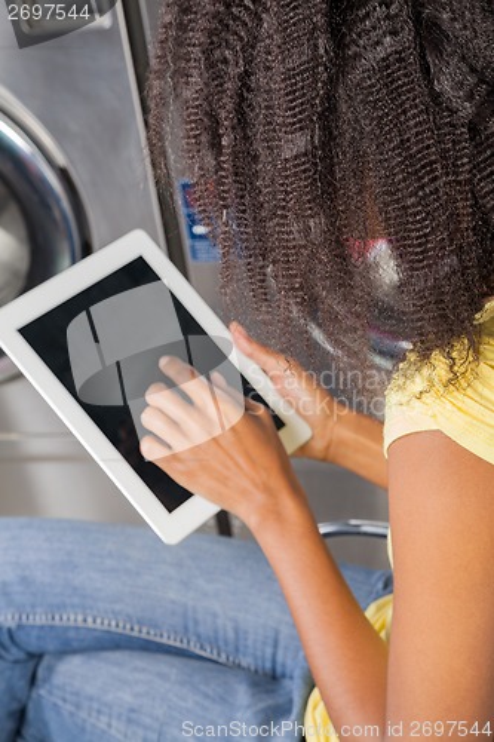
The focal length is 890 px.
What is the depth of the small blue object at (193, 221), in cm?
118.4
